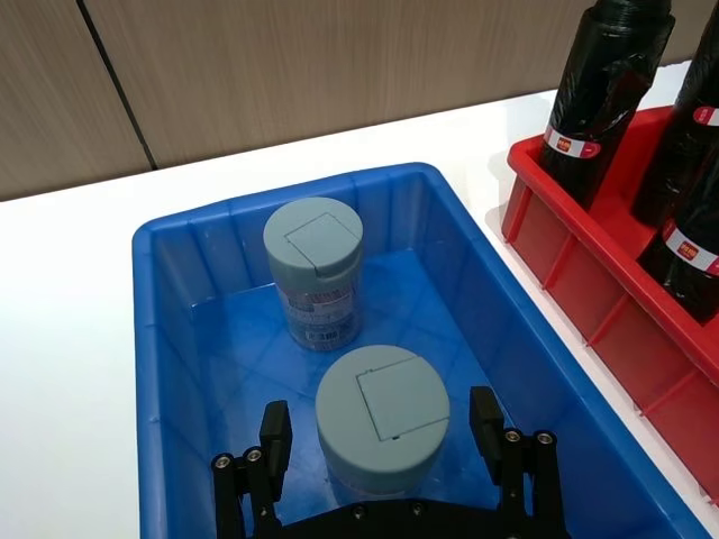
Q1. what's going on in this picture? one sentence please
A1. a black gripper is reaching over a blue bin that holds two containers with grey-green lids, with a red bin of dark bottles off to the right on a white table.

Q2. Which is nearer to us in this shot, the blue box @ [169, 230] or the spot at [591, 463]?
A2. The spot at [591, 463] is nearer the lens.

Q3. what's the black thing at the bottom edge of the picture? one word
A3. gripper

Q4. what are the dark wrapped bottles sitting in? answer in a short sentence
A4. they're in the red bin.

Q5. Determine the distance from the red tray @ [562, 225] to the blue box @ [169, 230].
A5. The distance is about 22.4 centimetres.

